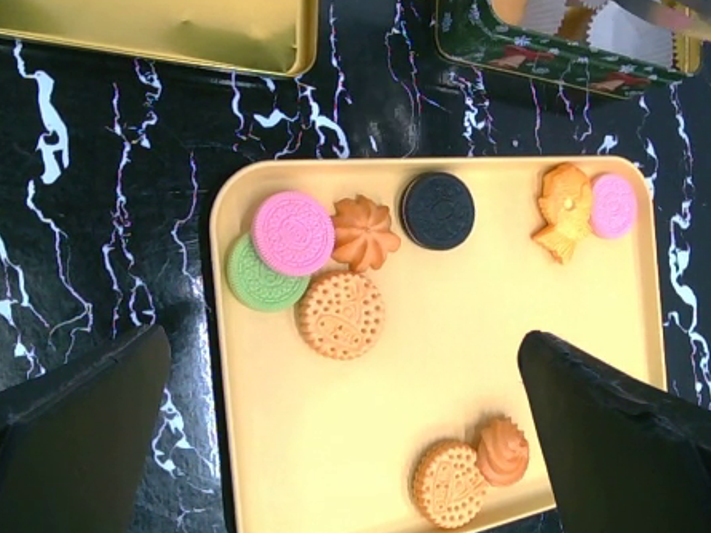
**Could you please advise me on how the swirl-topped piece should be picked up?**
Grip it gently by its sides, as it may be fragile and could crumble if squeezed.

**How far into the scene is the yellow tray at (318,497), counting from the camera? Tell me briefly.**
Seen from the camera, the yellow tray at (318,497) lies at a depth of 33.6 centimetres.

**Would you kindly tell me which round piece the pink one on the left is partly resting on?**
The green round one.

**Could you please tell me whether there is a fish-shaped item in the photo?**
Yes, there is.

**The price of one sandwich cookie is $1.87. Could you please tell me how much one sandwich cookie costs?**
One sandwich cookie costs $1.87.

